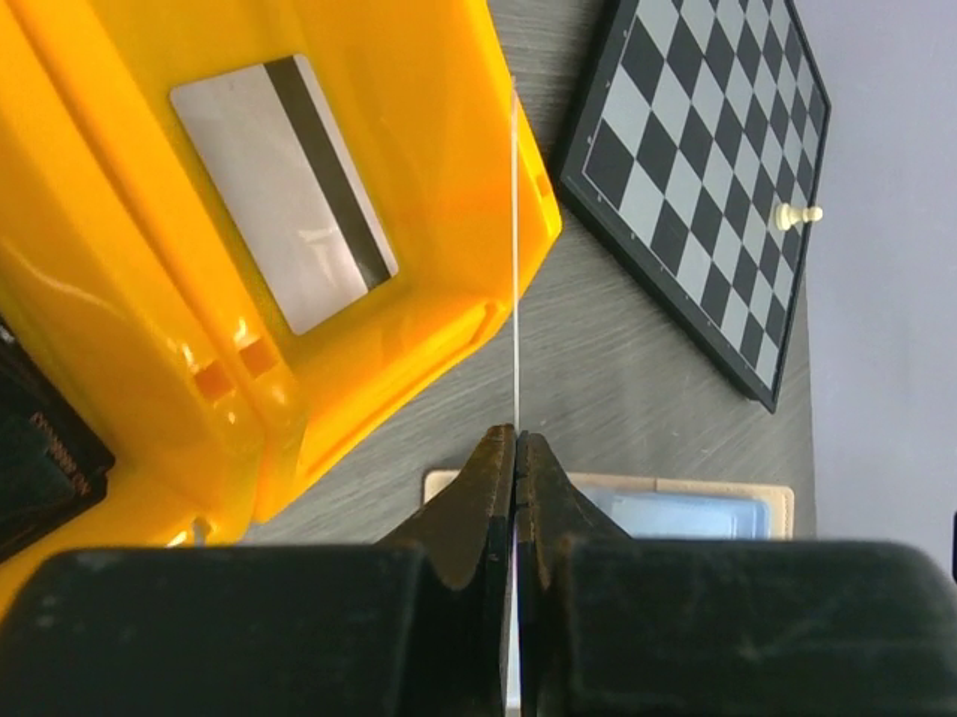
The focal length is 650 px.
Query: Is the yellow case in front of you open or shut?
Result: The yellow case is open.
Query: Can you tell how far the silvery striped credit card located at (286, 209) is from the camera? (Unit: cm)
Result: 22.0
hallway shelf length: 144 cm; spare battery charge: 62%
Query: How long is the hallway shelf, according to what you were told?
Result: It's 144 cm long.
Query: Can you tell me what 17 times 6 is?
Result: It is 102.
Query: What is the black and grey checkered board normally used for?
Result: It is normally used for playing board games such as chess.
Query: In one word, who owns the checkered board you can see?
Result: Unknown
